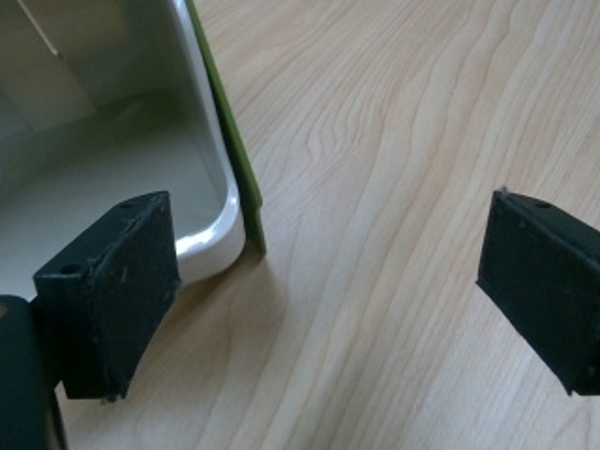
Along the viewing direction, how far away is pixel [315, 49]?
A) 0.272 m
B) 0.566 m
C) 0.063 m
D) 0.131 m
A)
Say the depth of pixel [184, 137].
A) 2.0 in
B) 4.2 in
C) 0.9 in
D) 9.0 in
D)
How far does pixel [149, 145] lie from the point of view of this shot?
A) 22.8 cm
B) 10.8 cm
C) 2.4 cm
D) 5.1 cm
A)
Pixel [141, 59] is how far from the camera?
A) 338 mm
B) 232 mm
B)
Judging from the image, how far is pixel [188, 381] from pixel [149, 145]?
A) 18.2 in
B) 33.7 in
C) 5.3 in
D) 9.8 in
C)
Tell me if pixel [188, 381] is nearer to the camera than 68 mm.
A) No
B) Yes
A)
